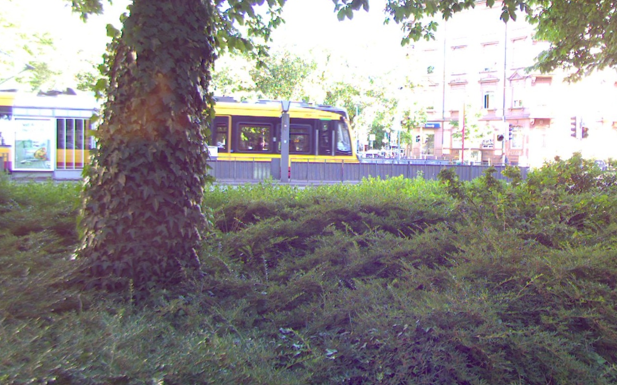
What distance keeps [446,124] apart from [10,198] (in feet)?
155

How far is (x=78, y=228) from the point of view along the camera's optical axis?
3592 millimetres

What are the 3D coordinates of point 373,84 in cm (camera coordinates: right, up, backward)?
(490, 783, -3598)

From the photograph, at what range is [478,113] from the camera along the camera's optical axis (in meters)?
42.5

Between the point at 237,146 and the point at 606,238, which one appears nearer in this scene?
the point at 606,238

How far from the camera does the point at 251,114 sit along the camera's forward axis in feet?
70.9

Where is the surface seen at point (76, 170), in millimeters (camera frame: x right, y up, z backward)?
(-1560, 150, -3533)

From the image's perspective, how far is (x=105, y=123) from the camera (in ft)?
11.2

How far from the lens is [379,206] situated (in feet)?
18.7

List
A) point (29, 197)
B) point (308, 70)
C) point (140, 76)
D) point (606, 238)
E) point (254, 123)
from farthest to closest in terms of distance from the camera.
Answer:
point (308, 70) → point (254, 123) → point (29, 197) → point (606, 238) → point (140, 76)

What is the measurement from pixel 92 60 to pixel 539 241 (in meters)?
4.21

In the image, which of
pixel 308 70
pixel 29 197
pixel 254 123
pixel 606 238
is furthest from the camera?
pixel 308 70

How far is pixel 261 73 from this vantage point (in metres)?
38.0

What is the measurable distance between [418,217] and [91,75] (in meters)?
3.57

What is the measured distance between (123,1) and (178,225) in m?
1.53

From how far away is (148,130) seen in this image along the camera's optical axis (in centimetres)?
346

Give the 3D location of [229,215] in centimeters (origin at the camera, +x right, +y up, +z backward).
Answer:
(-93, -26, -602)

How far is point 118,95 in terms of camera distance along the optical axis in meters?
3.44

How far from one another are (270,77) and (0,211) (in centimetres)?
3317

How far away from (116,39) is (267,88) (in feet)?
113

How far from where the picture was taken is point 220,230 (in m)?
5.65

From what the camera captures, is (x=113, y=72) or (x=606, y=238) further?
(x=606, y=238)

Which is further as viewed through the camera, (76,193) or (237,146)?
(237,146)
